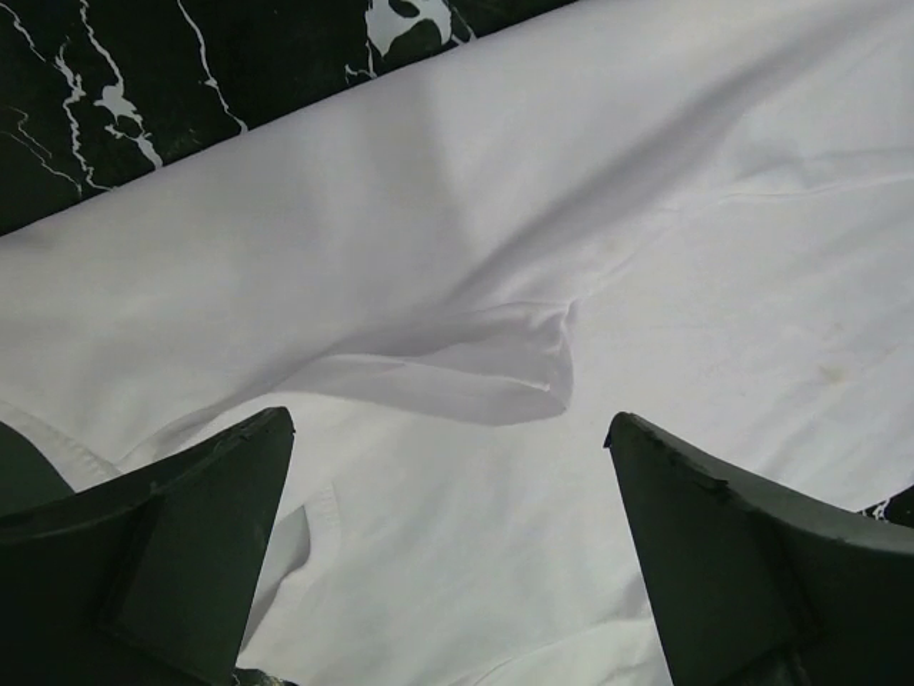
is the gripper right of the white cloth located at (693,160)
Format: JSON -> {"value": false}
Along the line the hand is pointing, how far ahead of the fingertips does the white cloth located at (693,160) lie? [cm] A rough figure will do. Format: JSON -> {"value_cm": 12}
